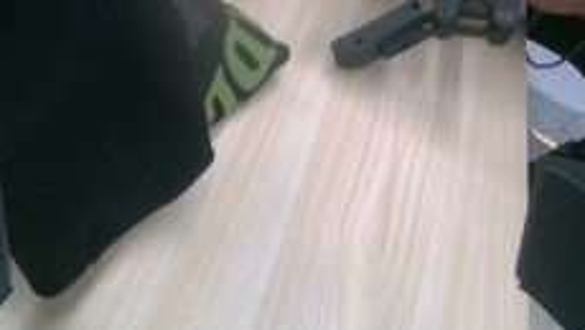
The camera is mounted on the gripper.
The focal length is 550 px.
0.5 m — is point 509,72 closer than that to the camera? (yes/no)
yes
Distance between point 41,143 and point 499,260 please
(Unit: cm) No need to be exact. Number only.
20
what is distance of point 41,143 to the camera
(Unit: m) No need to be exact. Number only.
0.12
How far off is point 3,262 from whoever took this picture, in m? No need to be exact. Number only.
0.09
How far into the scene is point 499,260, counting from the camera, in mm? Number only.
248
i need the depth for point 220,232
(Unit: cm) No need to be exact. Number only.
19
